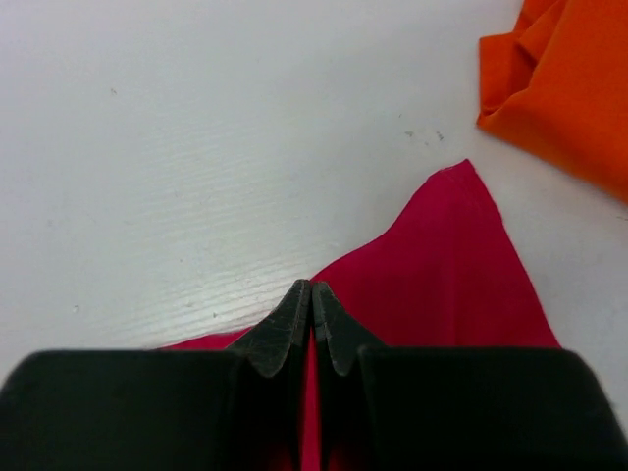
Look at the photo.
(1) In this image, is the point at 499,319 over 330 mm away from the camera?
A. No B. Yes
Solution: A
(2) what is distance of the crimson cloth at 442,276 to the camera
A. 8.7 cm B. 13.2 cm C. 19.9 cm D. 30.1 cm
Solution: C
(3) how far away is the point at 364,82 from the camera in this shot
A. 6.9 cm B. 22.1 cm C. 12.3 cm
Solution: B
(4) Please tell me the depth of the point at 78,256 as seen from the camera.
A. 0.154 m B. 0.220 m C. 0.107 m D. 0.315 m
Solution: B
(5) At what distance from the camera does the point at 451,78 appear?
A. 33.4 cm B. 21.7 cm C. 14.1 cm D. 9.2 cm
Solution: B
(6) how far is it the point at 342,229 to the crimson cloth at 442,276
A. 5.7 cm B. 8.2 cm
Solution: A
